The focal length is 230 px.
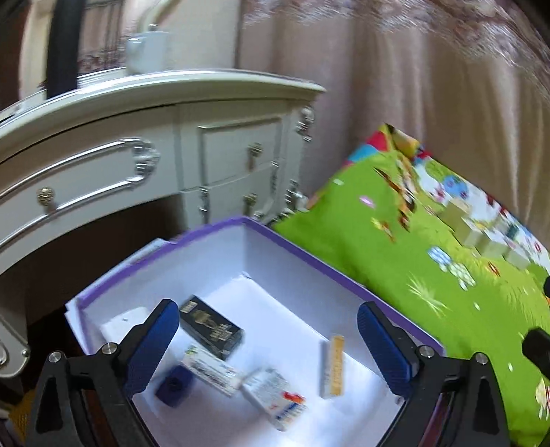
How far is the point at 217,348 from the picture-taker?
0.725 feet

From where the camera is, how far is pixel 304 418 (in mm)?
186

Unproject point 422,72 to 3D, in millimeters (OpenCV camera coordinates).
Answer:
(454, -469, 467)

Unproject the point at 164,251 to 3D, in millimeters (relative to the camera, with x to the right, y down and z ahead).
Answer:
(-127, 31, 238)

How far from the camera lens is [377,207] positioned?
0.281 meters

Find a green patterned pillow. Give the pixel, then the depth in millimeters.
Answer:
(418, 258), 270 millimeters

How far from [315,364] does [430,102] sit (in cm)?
76.9

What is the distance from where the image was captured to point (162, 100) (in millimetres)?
251

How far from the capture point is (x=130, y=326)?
0.207 metres

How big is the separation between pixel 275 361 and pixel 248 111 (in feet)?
1.313

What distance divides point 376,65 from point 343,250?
586mm

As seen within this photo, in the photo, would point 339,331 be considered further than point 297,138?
No

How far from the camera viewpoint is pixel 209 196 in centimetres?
40.1

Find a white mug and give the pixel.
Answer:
[150,51]

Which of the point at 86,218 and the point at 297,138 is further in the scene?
the point at 297,138

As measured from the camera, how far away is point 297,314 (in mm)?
307

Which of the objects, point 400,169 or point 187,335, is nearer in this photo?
point 187,335

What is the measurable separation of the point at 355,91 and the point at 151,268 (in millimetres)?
706

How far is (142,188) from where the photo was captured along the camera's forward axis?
1.018ft

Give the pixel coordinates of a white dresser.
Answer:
[124, 156]
